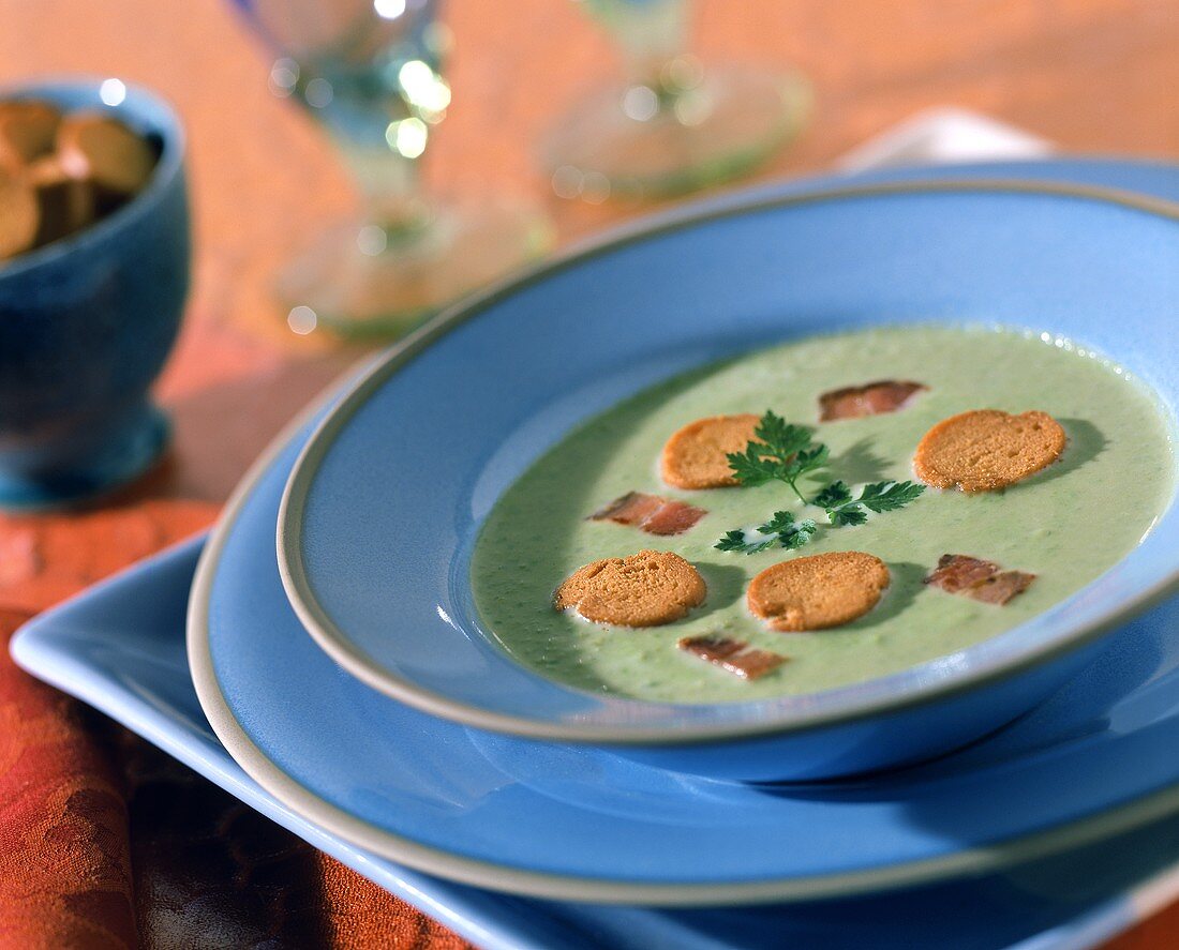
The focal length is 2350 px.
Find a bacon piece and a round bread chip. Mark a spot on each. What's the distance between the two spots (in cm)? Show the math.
Bacon piece: at (978, 578), depth ≈ 49.4 cm
Round bread chip: at (987, 449), depth ≈ 53.4 cm
Difference across the image ≈ 2.9 cm
Depth difference = 53.4 − 49.4 = 4.0 cm
Distance = √(difference across the image² + depth difference²) = √(2.9² + 4.0²) = 4.9 cm
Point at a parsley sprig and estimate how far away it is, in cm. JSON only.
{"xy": [789, 467], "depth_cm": 55.1}
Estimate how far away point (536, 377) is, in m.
0.625
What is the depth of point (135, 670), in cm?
56.3
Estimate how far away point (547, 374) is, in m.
0.627
